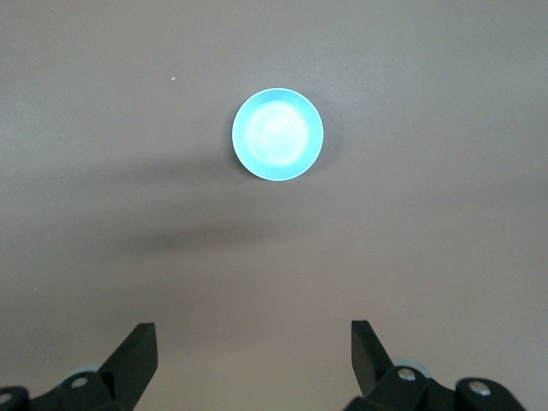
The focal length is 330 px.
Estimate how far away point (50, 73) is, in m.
0.443
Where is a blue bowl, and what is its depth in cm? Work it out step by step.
Location: (276, 128)
Endpoints: (277, 88), (277, 180)
Apparent size = 180 - 88 = 92 px
Actual size ~ 12.4 cm
Depth = focal length * actual size / apparent size = 330 * 12.4 / 92 = 44.5 cm
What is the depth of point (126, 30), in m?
0.436
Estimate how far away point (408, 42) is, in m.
0.455
